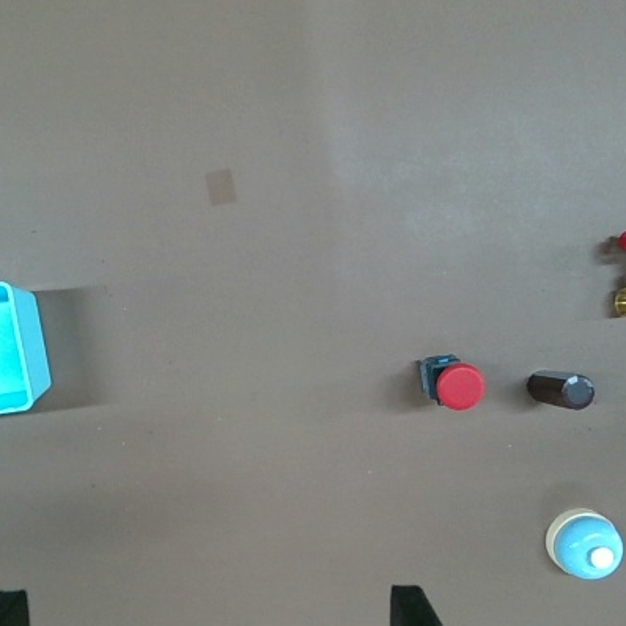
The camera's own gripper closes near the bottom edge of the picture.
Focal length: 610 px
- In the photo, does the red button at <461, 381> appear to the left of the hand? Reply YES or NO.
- NO
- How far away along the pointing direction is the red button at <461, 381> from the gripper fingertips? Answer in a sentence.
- Looking down the gripper's axis, the fingertips are behind the red button at <461, 381> by 33.7 cm.
